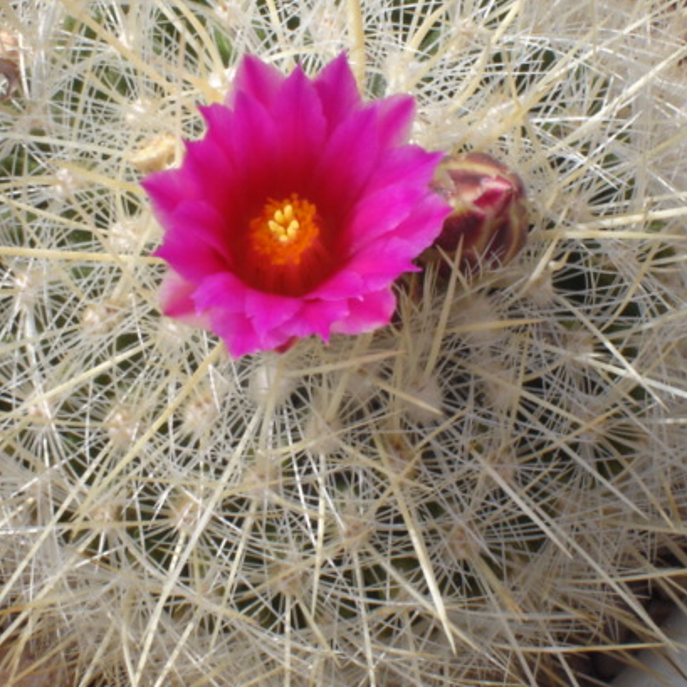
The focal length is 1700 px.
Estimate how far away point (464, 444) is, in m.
0.18
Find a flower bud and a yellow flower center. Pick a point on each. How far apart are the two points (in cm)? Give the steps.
Flower bud: at (479, 212), depth ≈ 17.0 cm
Yellow flower center: at (284, 230), depth ≈ 17.3 cm
Offset across the image ≈ 2.0 cm
Depth offset = 17.3 − 17.0 = 0.3 cm
Total distance = √(offset across the image² + depth offset²) = √(2.0² + 0.3²) = 2.0 cm
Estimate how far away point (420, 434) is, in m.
0.18
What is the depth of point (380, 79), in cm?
18.9
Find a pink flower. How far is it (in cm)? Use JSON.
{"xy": [294, 210], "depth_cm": 17.5}
